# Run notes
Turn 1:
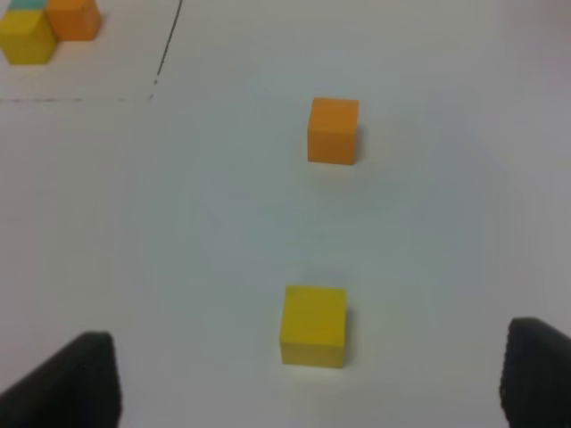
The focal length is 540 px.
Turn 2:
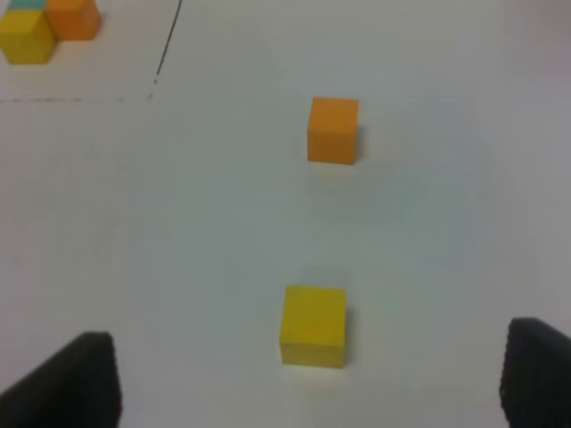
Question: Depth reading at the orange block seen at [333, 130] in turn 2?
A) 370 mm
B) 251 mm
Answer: A)

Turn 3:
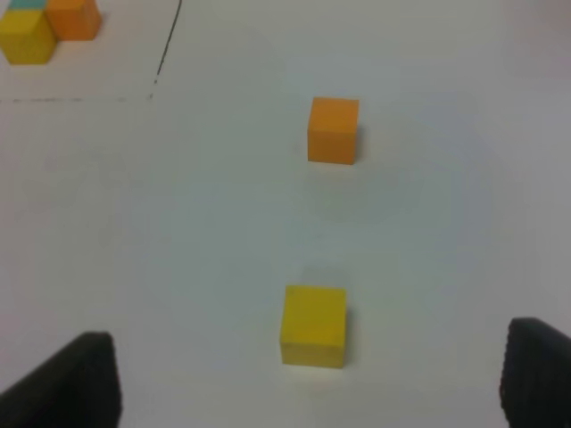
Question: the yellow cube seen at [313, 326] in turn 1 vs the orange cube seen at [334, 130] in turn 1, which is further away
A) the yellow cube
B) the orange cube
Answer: B)

